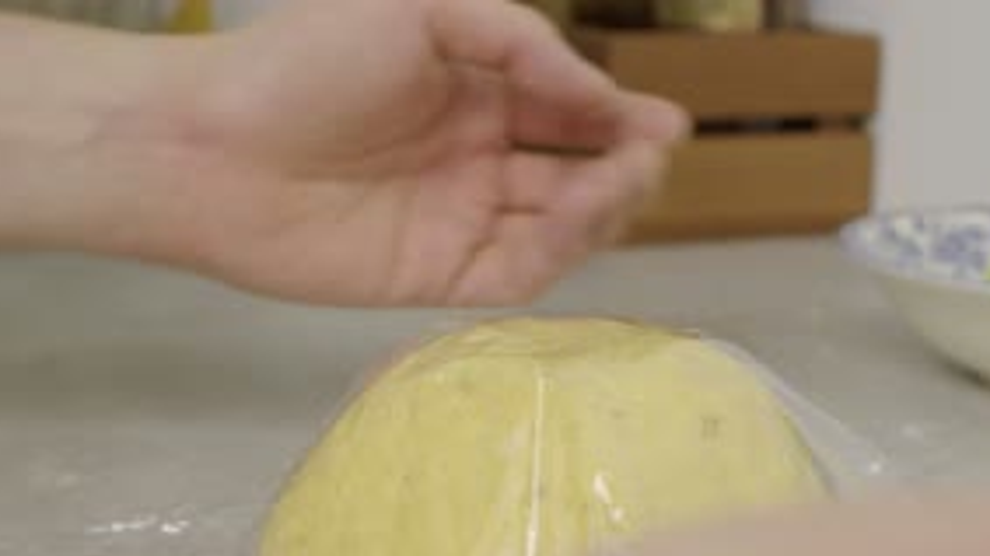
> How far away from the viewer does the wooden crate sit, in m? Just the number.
1.26
